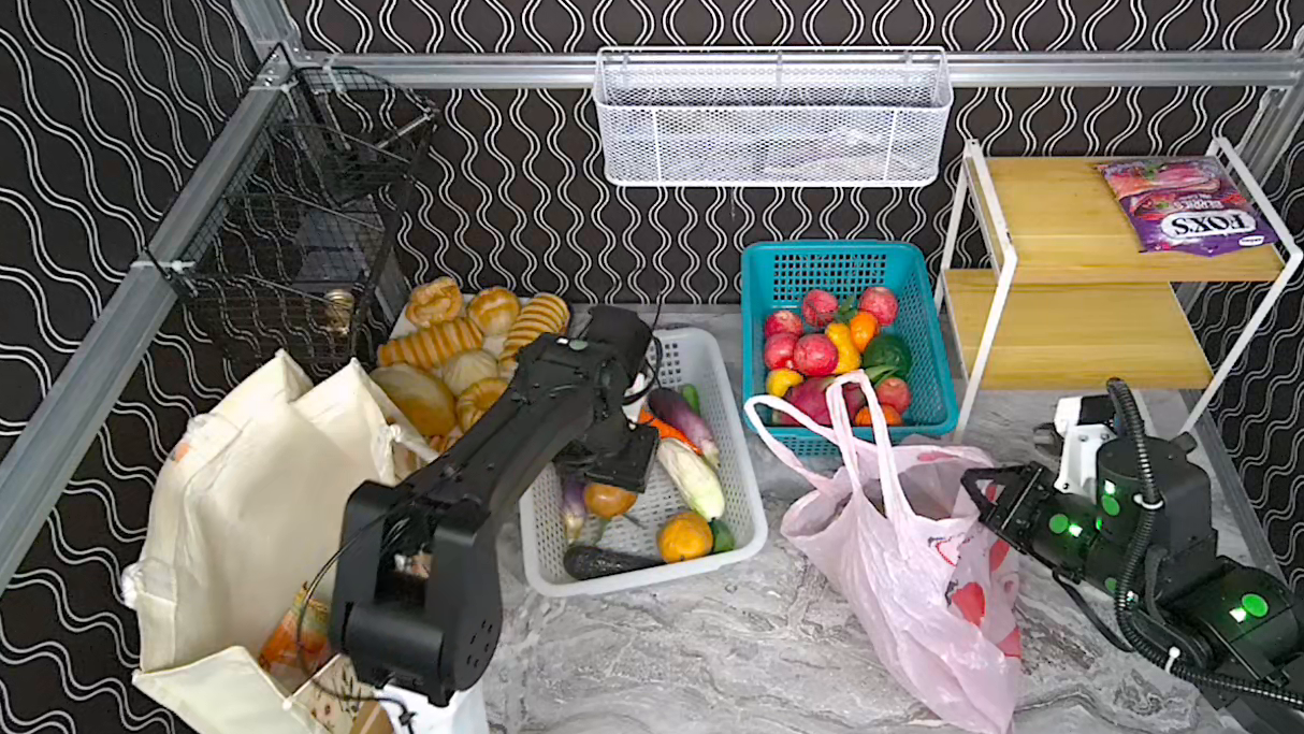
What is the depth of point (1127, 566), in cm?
54.6
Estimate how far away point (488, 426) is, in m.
0.582
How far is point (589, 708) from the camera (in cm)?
86.0
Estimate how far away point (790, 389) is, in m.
1.049
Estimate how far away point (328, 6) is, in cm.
91.1
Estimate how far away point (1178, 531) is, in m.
0.523
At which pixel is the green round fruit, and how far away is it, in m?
(885, 354), 1.095 m
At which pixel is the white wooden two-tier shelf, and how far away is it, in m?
(1062, 272), 0.805 m
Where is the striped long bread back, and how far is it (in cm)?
(425, 346), 113.2 cm
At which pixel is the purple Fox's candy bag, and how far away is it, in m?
(1193, 203), 0.822 m
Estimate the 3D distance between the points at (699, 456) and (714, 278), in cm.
34.0
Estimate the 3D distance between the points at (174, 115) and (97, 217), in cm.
15.5
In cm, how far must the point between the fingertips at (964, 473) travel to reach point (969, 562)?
10.3
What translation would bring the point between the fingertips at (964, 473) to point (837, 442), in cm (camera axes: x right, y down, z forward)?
-11.1, -2.6, 4.6
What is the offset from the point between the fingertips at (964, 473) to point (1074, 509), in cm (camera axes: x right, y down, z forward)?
5.4, 1.7, -11.6
